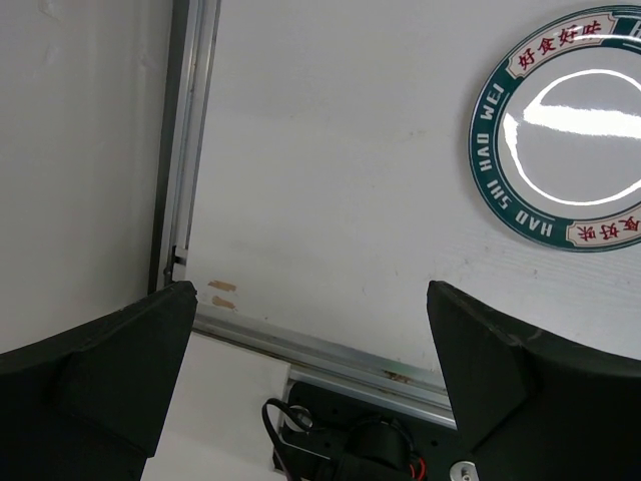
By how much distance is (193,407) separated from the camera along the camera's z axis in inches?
17.13

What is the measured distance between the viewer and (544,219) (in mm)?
315

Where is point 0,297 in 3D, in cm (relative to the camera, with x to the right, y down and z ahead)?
(-25.4, 4.0, 30.5)

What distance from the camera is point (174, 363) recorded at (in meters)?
0.132

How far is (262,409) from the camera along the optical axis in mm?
390

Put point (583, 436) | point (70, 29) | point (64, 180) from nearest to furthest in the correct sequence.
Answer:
point (583, 436)
point (70, 29)
point (64, 180)

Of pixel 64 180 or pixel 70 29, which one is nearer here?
pixel 70 29

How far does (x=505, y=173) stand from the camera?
317mm

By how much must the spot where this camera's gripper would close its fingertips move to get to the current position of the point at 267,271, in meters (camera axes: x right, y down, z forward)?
(-0.050, 0.009, 0.244)

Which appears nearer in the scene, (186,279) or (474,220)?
(474,220)

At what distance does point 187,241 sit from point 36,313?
0.148 m

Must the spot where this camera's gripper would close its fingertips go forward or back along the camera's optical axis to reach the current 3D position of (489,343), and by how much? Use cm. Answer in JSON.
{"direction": "back", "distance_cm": 5.6}

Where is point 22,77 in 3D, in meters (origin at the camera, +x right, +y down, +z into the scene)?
(-0.220, -0.123, 0.284)

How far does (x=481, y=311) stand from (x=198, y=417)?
41.5 centimetres

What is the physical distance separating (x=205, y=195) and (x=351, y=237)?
0.154 meters

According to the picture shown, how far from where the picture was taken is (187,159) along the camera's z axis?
42.1 cm

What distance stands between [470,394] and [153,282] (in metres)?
0.450

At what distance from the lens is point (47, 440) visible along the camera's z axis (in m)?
0.072

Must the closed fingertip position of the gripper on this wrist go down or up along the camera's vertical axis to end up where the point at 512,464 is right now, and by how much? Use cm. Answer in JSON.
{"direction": "down", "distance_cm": 3.1}

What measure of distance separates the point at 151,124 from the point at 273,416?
0.346 m

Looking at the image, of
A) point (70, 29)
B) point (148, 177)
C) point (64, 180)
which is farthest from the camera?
point (148, 177)

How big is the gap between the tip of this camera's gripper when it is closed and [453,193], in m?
0.232

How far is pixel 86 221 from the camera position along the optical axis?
0.375 m

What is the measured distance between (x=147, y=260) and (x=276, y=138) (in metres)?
0.240

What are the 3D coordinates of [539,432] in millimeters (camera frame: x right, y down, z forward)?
(40, 35, 72)

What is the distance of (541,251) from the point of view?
32.9cm

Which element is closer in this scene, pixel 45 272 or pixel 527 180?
pixel 527 180
